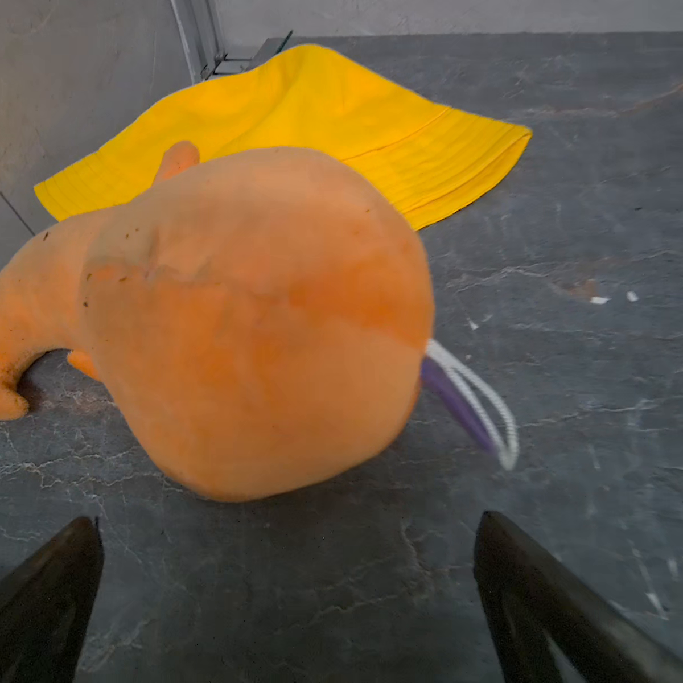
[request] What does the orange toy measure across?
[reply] 0.097 m
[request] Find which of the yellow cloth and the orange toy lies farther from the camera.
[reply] the yellow cloth
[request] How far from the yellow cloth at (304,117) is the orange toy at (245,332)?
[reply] 0.194 m
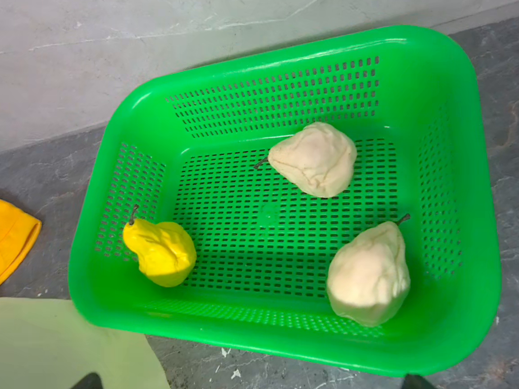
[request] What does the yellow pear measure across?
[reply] 0.084 m
